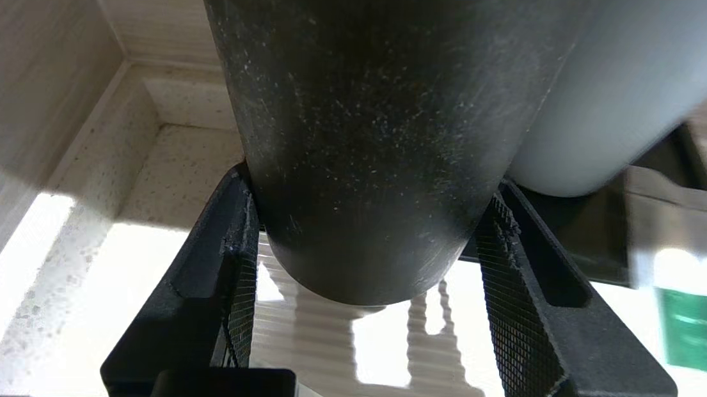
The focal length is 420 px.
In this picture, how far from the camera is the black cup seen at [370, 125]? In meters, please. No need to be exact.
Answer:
Somewhere near 0.07 m.
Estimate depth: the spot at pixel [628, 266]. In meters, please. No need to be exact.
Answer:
0.17 m, roughly.
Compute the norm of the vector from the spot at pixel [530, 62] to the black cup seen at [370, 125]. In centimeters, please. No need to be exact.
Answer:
I'd say 3 cm.
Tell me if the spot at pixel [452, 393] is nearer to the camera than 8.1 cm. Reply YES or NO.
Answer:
NO
